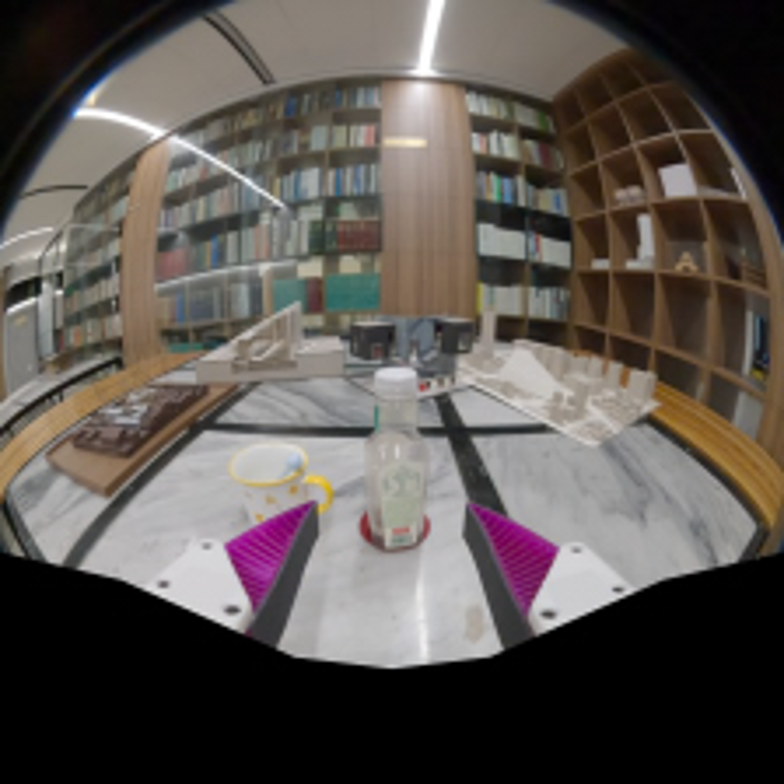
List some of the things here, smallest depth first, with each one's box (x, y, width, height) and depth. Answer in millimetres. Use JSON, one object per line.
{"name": "clear glass bottle", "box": [364, 368, 66, 182], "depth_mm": 280}
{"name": "white yellow mug", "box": [228, 444, 104, 78], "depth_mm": 361}
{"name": "white architectural model", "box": [458, 340, 200, 104], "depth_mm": 655}
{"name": "black electronic device", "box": [438, 318, 38, 36], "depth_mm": 821}
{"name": "black electronic device", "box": [350, 322, 46, 38], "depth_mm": 846}
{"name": "white architectural model", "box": [196, 301, 150, 84], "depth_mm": 992}
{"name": "wooden bookshelf", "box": [466, 84, 132, 262], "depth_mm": 1893}
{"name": "wooden bookshelf", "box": [154, 80, 228, 266], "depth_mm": 2171}
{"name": "book", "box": [228, 280, 24, 38], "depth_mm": 2315}
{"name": "book", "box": [273, 280, 35, 32], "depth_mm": 2321}
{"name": "book", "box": [304, 276, 18, 36], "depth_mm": 2322}
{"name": "book", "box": [326, 273, 56, 39], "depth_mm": 2336}

